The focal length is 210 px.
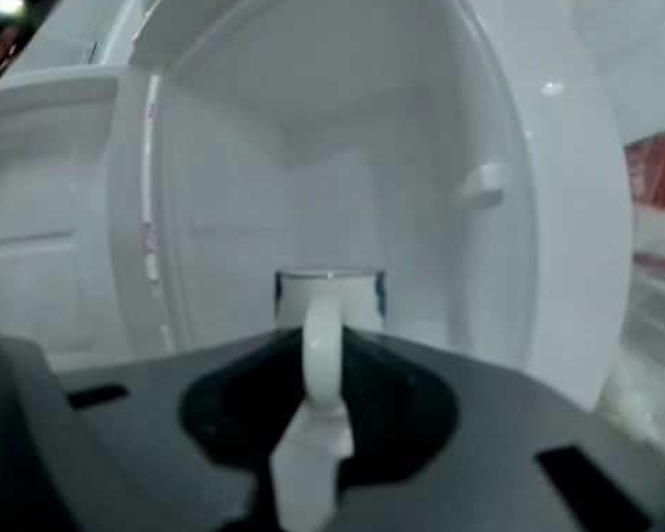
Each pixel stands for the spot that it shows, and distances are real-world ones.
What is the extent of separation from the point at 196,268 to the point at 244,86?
0.644ft

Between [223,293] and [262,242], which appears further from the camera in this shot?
[262,242]

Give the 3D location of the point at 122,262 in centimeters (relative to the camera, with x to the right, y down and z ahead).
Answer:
(-18.8, 0.5, 14.1)

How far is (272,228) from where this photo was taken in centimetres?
26.2

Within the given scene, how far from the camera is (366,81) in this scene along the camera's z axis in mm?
177

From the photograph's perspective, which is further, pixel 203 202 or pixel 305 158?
pixel 305 158

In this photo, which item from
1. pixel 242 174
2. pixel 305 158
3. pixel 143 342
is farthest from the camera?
pixel 305 158

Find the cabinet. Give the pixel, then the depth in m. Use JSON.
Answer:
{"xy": [399, 126], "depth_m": 0.196}

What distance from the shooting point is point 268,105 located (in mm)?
202

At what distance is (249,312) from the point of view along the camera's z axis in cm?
23.7

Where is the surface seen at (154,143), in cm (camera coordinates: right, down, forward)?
(-16.9, -11.0, 13.9)

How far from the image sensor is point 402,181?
21.2cm

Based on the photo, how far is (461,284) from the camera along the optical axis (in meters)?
0.204

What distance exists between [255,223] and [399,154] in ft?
0.607

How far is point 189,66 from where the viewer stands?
0.369 feet

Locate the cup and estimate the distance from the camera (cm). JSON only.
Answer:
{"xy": [331, 294], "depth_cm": 11.6}

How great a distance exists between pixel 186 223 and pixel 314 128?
196 mm

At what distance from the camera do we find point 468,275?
0.641 ft

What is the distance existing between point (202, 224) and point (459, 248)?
0.260 m
